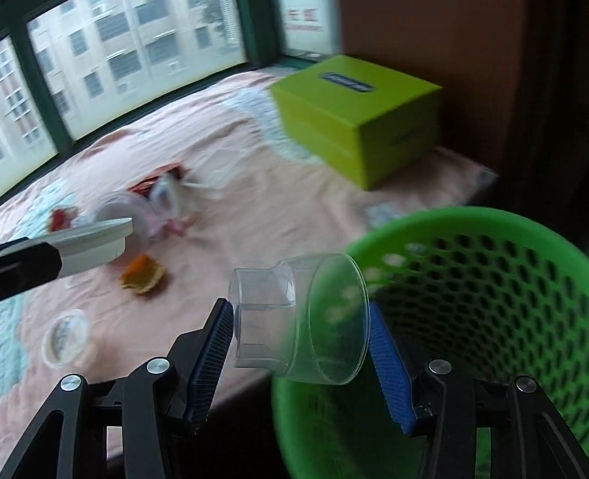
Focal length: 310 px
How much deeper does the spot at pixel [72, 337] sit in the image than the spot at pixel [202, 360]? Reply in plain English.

Close to 0.145 m.

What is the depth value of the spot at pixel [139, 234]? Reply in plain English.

0.329 m, roughly.

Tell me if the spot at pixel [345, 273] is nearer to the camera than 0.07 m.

no

